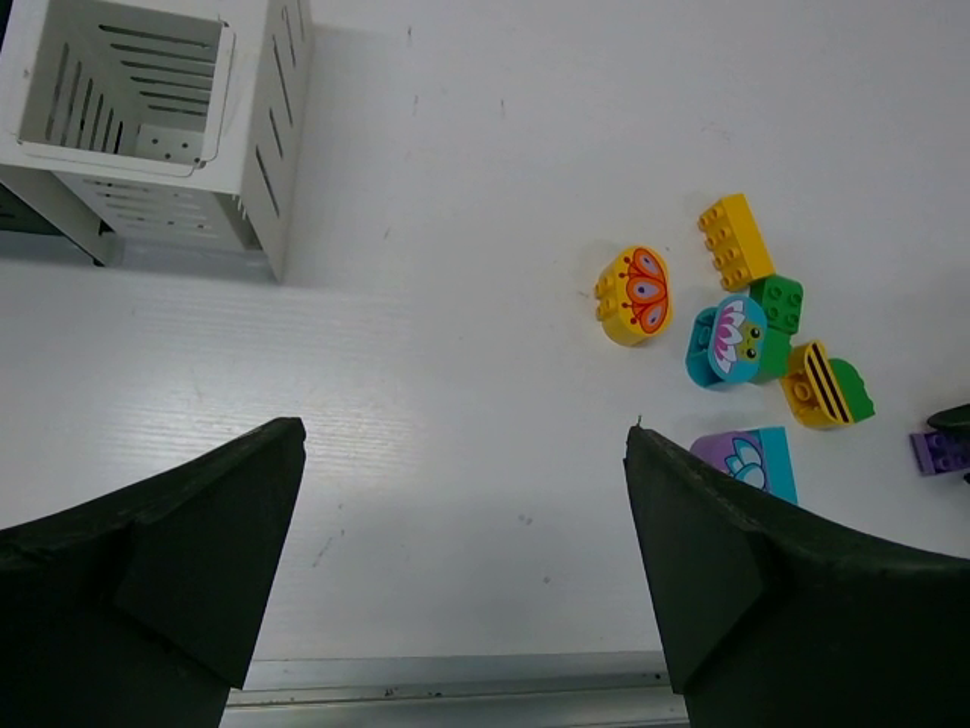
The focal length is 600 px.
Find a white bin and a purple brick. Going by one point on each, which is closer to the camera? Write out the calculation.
White bin: at (159, 106), depth ≈ 34.6 cm
Purple brick: at (941, 454), depth ≈ 42.9 cm
Compare the depths: 34.6 < 42.9
Answer: white bin
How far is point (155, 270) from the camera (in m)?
0.375
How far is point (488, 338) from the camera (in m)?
0.405
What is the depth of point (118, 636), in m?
0.076
